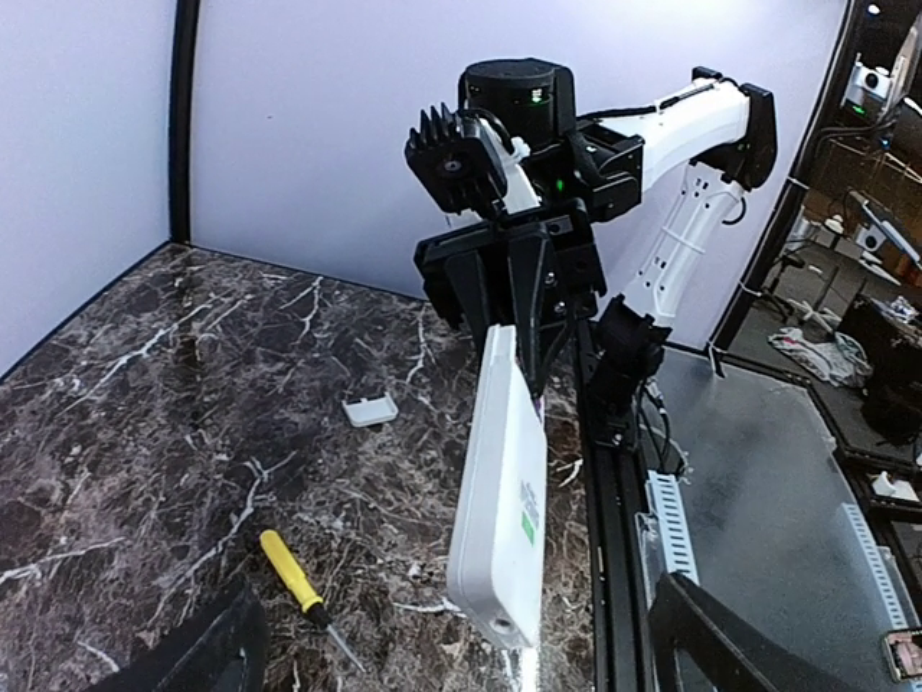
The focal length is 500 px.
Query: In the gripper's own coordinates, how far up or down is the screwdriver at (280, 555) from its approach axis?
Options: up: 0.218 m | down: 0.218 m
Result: down: 0.218 m
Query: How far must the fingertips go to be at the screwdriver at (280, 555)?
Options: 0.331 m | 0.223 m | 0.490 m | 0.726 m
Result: 0.331 m
